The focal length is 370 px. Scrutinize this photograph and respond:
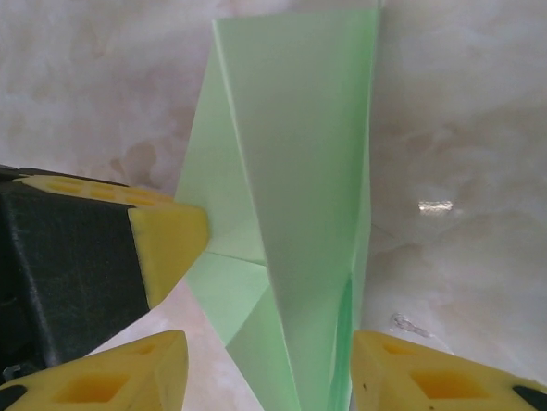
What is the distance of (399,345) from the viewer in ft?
0.26

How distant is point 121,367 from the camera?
2.75 inches

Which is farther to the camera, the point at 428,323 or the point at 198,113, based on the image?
the point at 198,113

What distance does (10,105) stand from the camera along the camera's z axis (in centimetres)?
27.4

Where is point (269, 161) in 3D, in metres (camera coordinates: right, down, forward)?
(-0.002, -0.019, 0.162)

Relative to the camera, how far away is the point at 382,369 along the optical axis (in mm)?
69

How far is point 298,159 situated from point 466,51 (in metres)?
0.07

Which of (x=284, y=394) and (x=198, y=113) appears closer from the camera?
(x=284, y=394)

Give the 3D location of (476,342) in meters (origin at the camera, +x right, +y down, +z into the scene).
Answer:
(0.071, 0.048, 0.127)

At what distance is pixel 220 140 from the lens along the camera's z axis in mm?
176

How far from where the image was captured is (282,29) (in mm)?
161

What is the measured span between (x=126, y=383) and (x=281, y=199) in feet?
0.35

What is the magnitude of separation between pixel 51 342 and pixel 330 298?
10.1cm

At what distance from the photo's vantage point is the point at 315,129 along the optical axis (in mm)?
154

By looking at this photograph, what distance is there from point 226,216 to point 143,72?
9.8 centimetres

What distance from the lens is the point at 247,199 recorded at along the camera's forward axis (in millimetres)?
168

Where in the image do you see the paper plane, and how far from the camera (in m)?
(295,142), 0.157 m

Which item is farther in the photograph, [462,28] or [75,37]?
[75,37]
